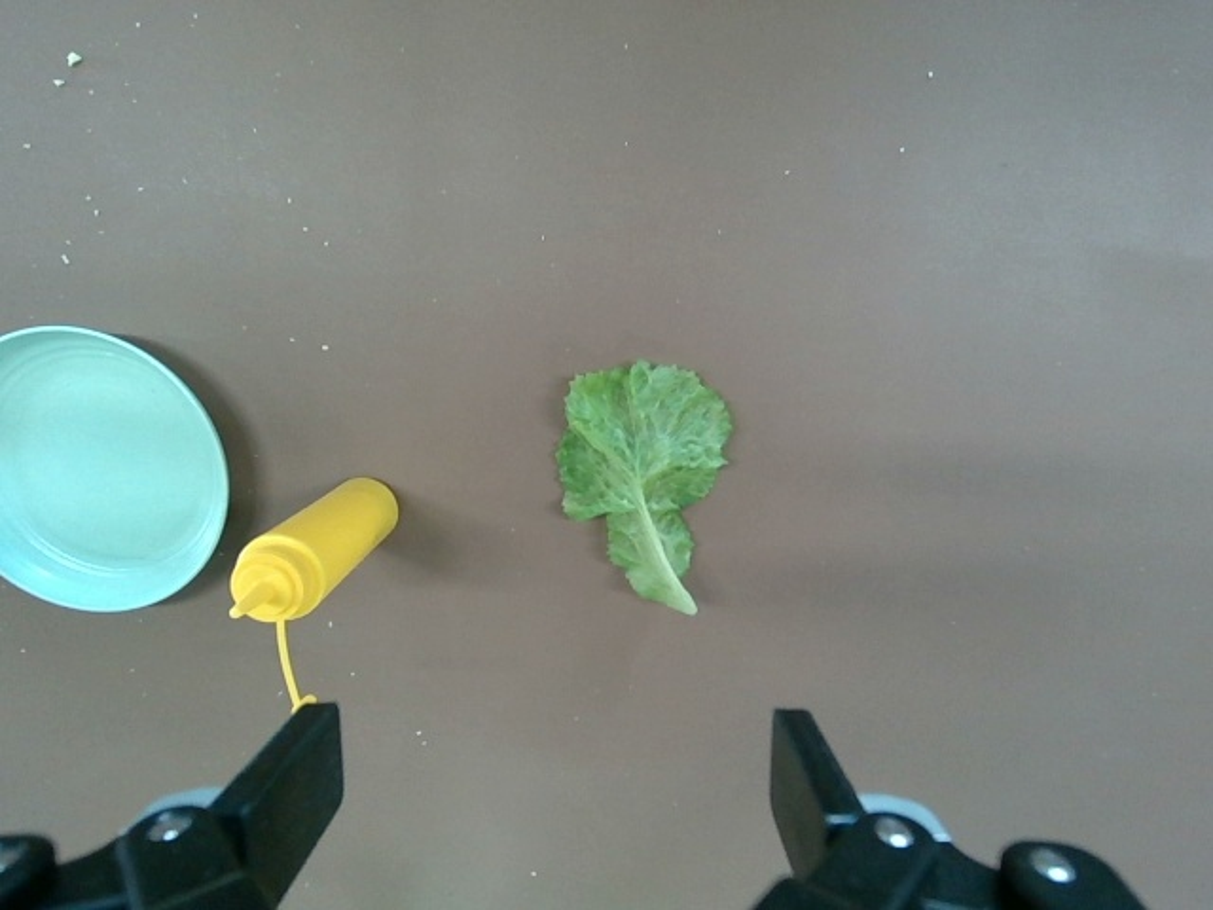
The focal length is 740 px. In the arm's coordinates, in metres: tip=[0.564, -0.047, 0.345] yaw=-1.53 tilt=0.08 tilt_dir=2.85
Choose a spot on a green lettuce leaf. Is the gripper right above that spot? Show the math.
Green lettuce leaf: at (643, 465)
Going straight down, the gripper lands at: (603, 452)
Gap right in the image ≈ 0.027 m
Gap up in the image ≈ -0.009 m
Image right, in the arm's axes = (cos(yaw), sin(yaw)) = (cos(-1.53), sin(-1.53)) = (0.041, -0.999)
Image up, in the arm's axes = (-sin(yaw), cos(yaw)) = (0.999, 0.041)
Move = gap right × image right + gap up × image up = 0.027 × (0.041, -0.999) + (-0.009) × (0.999, 0.041) = (-0.008, -0.027) m
Goal = tip + move = (0.564, -0.047) + (-0.008, -0.027) = (0.556, -0.074) m
Length of the move = √((-0.008)² + (-0.027)²) = 0.028 m
Lined up (within 0.02 m)? 0.028 ≥ 0.02, so no
